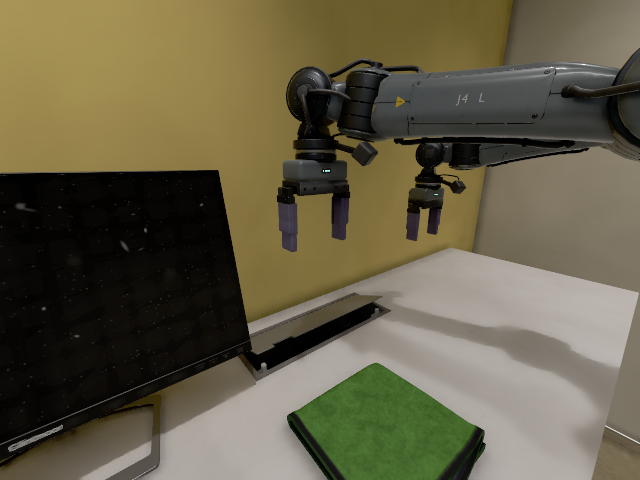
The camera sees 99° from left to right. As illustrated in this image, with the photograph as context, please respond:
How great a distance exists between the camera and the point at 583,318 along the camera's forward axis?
0.714 meters

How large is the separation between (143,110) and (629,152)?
0.630 metres

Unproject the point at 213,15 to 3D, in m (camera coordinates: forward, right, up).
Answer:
(0.502, -0.195, 0.412)

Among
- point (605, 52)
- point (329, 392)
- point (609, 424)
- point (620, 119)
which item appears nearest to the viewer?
point (620, 119)

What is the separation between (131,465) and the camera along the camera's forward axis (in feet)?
1.175

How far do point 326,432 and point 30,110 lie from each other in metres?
0.619

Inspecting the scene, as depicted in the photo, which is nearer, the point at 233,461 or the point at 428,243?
the point at 233,461

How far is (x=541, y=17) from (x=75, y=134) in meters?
1.655

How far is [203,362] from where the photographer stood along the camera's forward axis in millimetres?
403

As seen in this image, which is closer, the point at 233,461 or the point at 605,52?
the point at 233,461

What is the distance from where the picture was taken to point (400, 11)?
0.790 meters

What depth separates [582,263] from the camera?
1159 millimetres

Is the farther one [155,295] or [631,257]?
[631,257]

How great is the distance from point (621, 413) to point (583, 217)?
835 mm

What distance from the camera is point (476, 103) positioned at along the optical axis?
27.6 cm

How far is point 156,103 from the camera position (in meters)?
0.477

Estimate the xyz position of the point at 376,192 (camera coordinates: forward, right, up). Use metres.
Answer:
(0.895, 0.185, 0.155)

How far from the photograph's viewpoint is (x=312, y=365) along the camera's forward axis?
1.784 ft

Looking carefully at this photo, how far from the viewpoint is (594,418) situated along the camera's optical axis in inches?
17.07

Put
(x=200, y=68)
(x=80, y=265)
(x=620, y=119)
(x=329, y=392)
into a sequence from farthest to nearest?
(x=200, y=68) > (x=329, y=392) > (x=80, y=265) > (x=620, y=119)

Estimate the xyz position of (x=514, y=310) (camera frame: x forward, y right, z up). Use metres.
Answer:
(0.751, 0.533, -0.193)

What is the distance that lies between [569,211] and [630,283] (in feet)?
1.112

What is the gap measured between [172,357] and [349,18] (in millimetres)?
830
